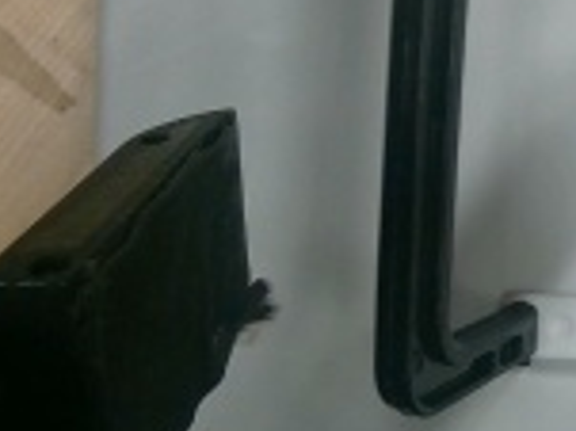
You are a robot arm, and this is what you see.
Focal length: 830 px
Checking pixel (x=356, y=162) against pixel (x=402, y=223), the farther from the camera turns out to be pixel (x=356, y=162).
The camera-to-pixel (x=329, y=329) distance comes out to 17.5 centimeters.
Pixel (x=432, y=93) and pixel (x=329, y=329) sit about 6.9 centimeters from each other.
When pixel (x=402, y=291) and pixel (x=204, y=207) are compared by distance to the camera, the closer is pixel (x=204, y=207).
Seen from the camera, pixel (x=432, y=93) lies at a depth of 12.1 centimeters.
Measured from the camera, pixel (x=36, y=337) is 7.4 centimeters away.
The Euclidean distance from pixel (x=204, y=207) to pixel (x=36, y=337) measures 2.6 centimeters.
